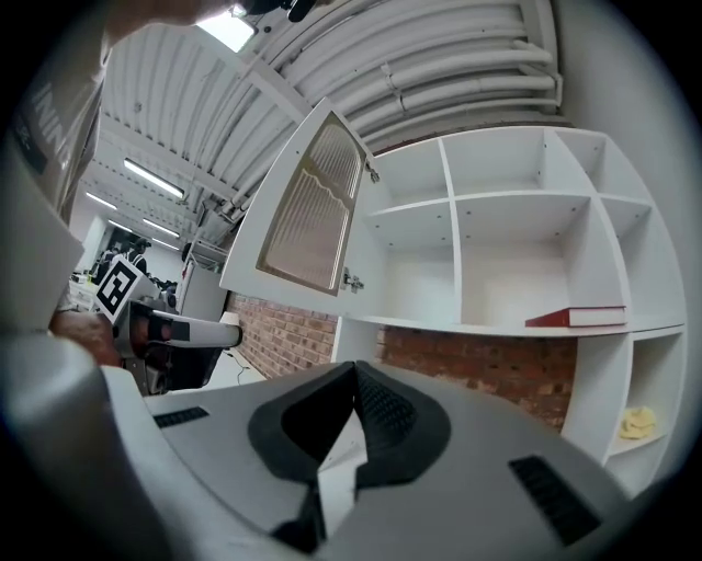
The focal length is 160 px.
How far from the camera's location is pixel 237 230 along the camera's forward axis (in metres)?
2.650

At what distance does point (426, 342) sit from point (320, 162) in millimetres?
674

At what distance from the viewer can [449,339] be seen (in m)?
0.532

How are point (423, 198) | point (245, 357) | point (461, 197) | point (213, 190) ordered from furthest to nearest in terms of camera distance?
point (213, 190) > point (245, 357) > point (423, 198) > point (461, 197)

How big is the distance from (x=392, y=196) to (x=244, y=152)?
2081 mm

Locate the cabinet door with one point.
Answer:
(312, 215)

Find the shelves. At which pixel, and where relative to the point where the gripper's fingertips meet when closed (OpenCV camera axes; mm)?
[498,201], offset (363, -254, 203)

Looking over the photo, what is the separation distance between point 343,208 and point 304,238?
6.78 inches

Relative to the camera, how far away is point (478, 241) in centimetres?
48.7

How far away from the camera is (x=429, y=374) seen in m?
0.530

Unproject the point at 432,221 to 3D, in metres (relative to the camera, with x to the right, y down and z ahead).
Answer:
(0.237, -0.182, 0.461)

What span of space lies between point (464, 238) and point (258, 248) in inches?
23.40

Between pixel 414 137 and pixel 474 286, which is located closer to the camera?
pixel 474 286

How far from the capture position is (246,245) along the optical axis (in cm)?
23.9

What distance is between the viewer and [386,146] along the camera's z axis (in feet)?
3.508

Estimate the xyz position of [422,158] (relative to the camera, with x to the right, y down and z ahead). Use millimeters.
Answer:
(265, -482, 531)

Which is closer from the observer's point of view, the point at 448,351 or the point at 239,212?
the point at 448,351

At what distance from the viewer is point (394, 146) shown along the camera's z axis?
102.7 cm

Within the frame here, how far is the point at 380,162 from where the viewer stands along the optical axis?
1.958 feet
